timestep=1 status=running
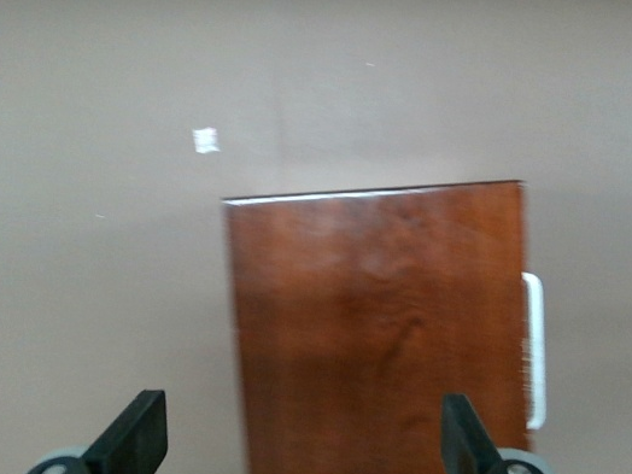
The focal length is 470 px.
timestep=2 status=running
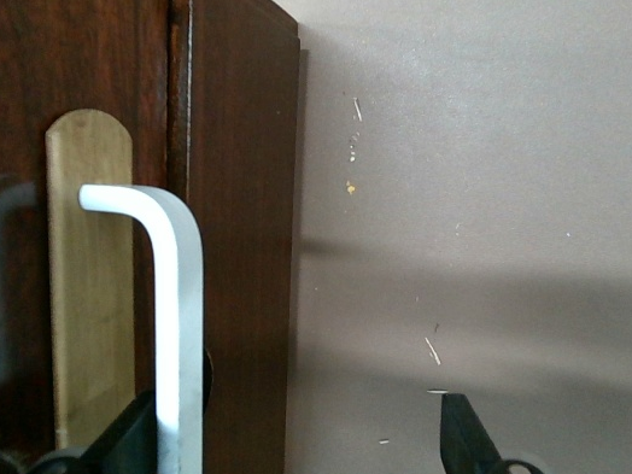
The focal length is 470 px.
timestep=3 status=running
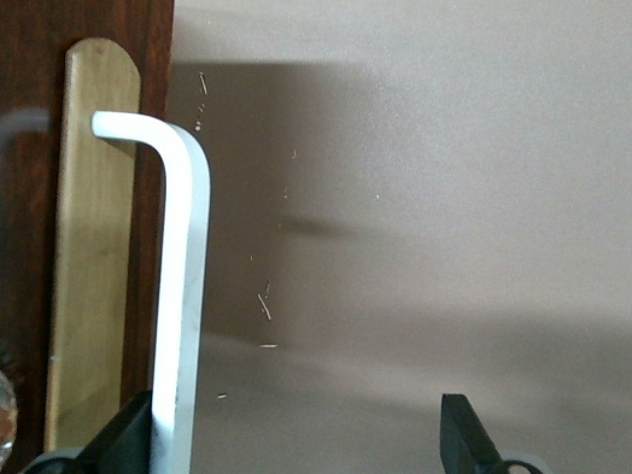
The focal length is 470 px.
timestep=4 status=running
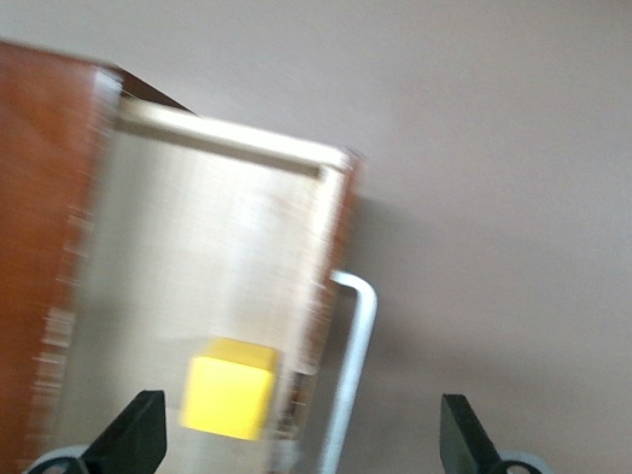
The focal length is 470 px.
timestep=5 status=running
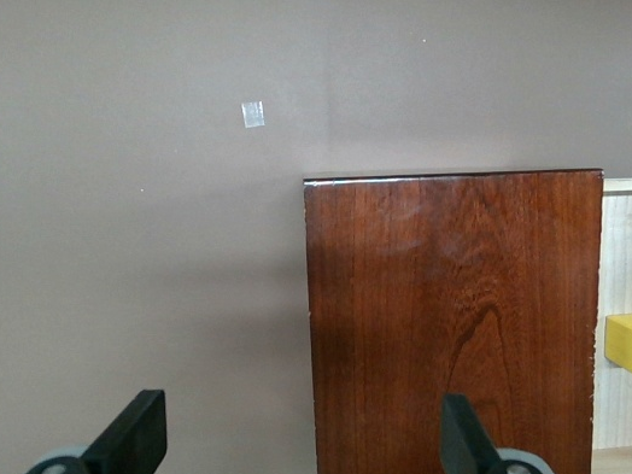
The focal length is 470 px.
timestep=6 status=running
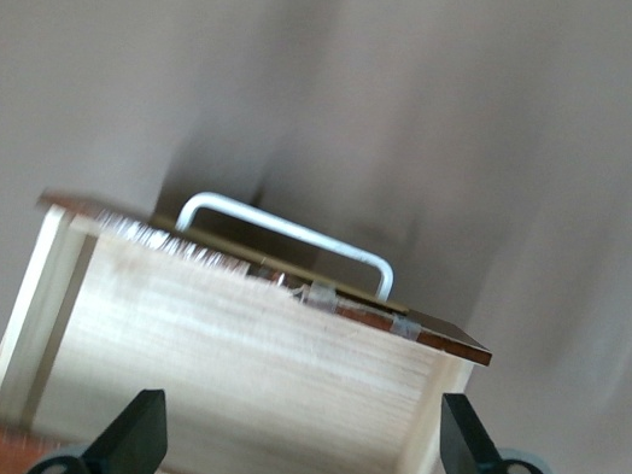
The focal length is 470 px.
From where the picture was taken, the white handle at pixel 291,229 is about 363 mm away.
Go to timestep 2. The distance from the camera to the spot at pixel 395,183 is 259 mm.
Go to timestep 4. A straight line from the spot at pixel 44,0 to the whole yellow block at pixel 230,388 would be 425 mm long.
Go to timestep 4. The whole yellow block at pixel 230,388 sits 309 mm from the camera.
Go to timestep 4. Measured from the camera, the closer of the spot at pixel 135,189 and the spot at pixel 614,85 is the spot at pixel 135,189.
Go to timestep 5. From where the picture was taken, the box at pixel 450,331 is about 401 mm away.
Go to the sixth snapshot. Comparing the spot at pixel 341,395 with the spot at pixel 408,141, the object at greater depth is the spot at pixel 408,141.
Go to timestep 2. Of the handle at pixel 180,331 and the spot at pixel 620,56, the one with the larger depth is the spot at pixel 620,56.
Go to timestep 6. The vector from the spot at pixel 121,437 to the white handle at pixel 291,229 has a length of 248 mm.
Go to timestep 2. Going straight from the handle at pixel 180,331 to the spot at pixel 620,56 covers 229 mm.
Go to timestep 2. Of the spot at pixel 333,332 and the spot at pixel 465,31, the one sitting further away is the spot at pixel 333,332.
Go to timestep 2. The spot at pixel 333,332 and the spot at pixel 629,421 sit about 162 mm from each other.
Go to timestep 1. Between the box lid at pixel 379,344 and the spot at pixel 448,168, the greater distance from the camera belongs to the spot at pixel 448,168.
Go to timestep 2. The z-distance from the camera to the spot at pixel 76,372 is 135 mm.
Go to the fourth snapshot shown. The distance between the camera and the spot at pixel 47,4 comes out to 464 mm.
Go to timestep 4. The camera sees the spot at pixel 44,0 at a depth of 464 mm.
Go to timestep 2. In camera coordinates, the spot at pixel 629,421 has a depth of 232 mm.
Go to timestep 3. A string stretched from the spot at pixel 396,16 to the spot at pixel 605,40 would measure 107 mm.
